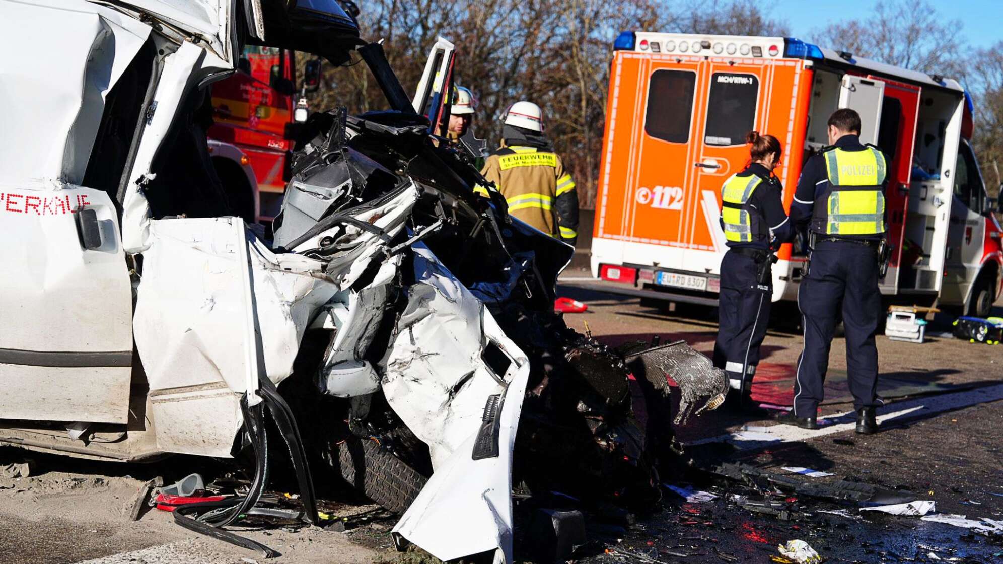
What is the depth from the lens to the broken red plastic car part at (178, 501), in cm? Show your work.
Edge pixels: (157, 494), (229, 496)
True size across the line of sight ≈ 26.2 cm
Size in the image = √((229 - 157)² + (496 - 494)²) = 72 px
Focal length ≈ 1060 px
Distance from the camera = focal length · true size / size in the image = 1060 · 26.2 / 72 = 385.7 cm
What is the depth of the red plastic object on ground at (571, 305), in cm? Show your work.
Edge pixels: (554, 303), (588, 308)
True size across the line of sight ≈ 33.0 cm
Size in the image = √((588 - 554)² + (308 - 303)²) = 34 px
Distance from the camera = focal length · true size / size in the image = 1060 · 33.0 / 34 = 1028.8 cm
